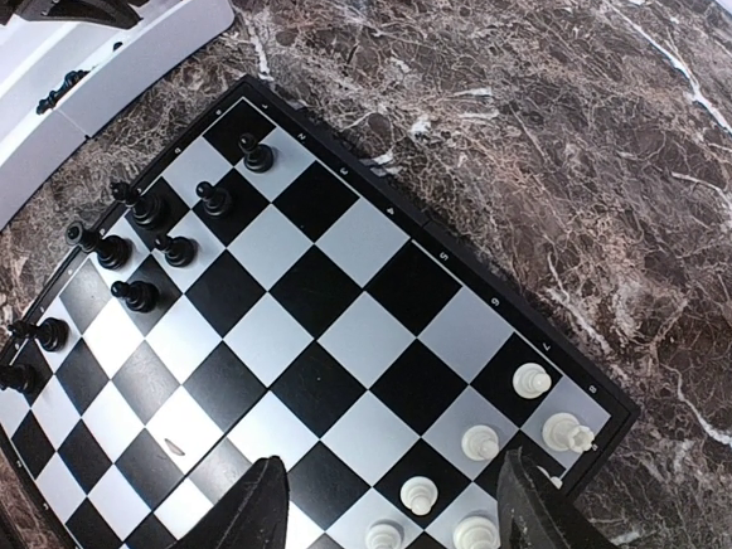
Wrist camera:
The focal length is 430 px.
**Question:** Is the separation between the board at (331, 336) and the tool tip below 6 cm? Answer yes or no.
**Answer:** no

**Question:** Tell me the end-effector-frame translation to the black pawn at (114, 251).
**Answer:** left: 14.6 cm, then up: 0.9 cm, then forward: 11.5 cm

